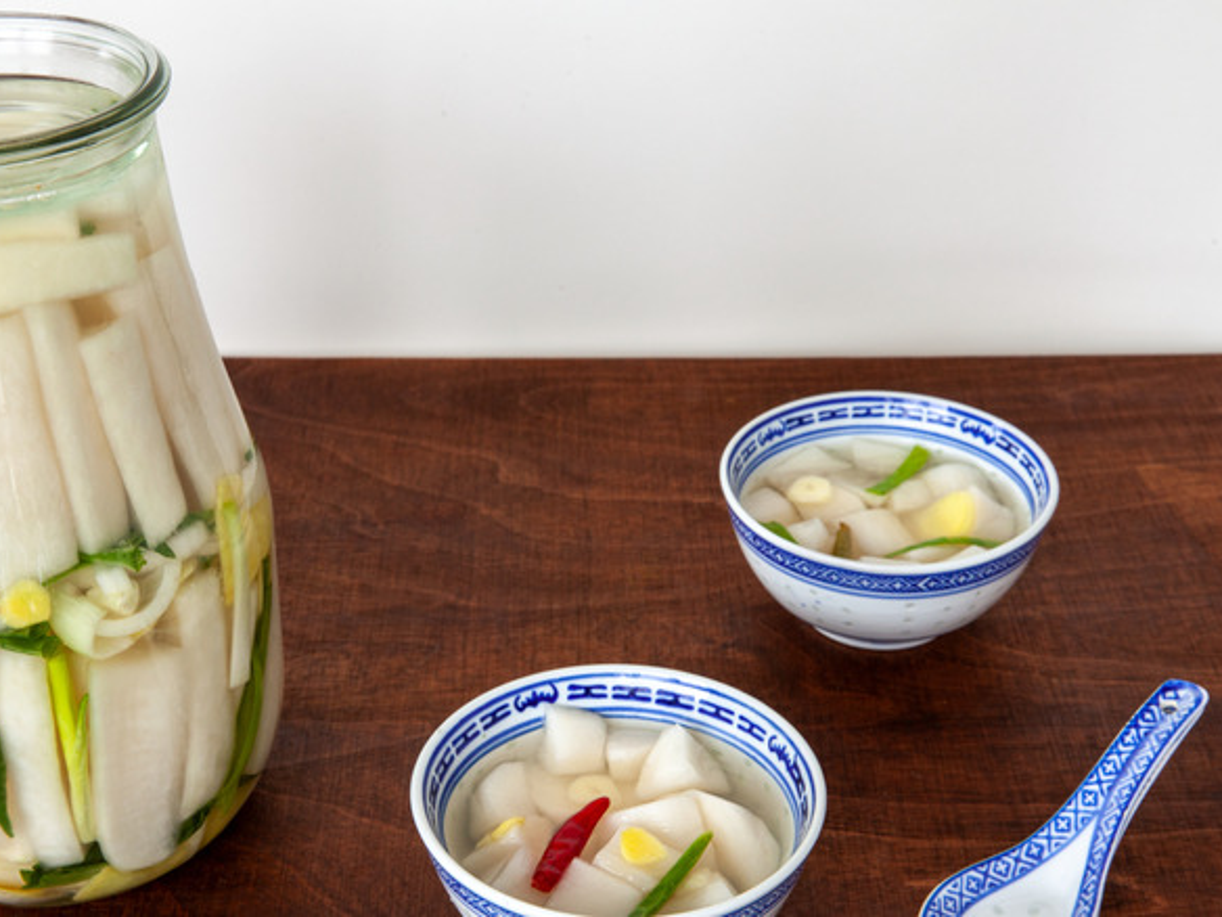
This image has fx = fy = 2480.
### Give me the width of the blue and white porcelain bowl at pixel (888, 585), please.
approx. 10.2 centimeters

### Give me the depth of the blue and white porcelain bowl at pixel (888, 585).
approx. 78.9 centimeters

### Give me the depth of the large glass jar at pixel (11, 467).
approx. 65.8 centimeters

